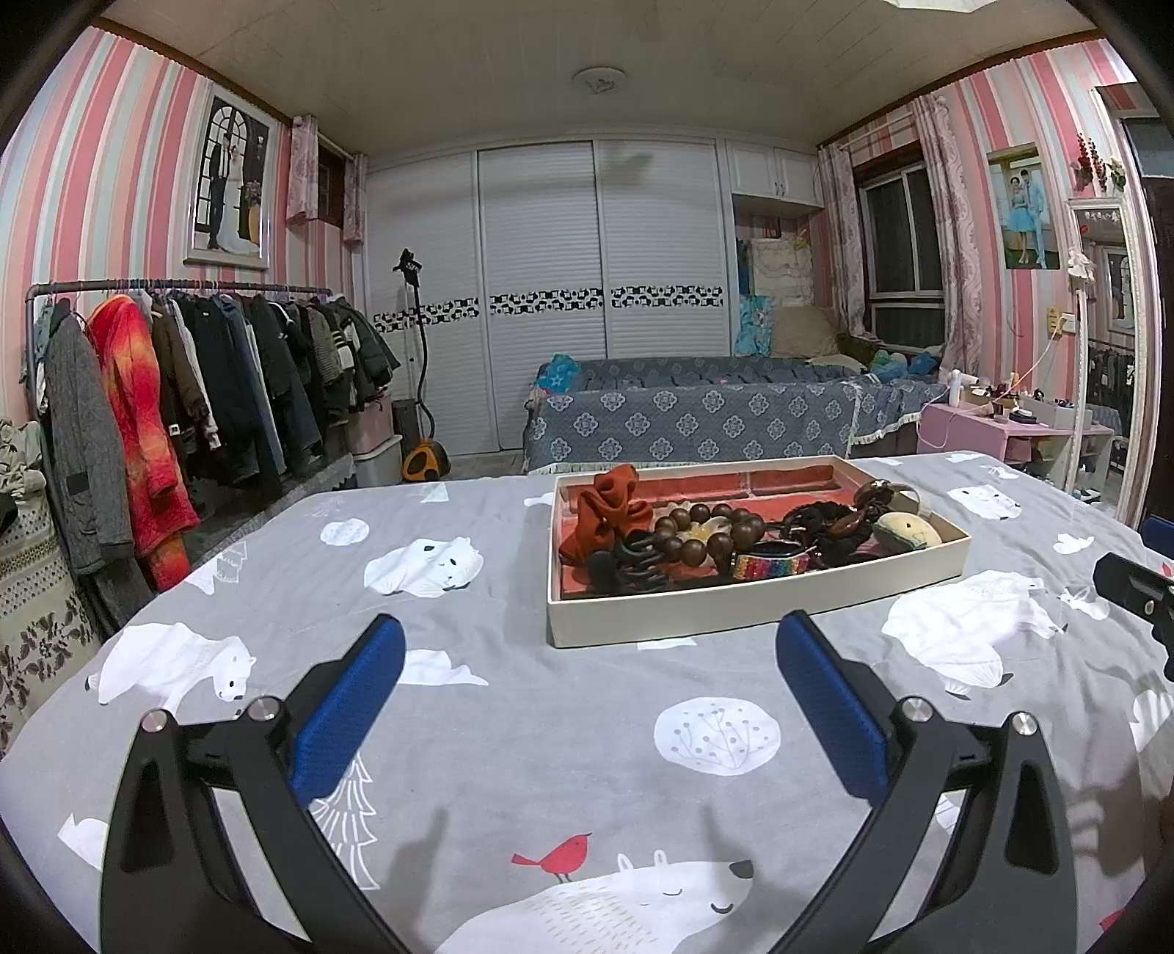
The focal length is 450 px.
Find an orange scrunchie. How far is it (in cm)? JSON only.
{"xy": [609, 511], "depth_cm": 31.2}
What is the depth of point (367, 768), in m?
0.169
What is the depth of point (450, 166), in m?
2.862
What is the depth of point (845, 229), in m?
2.652
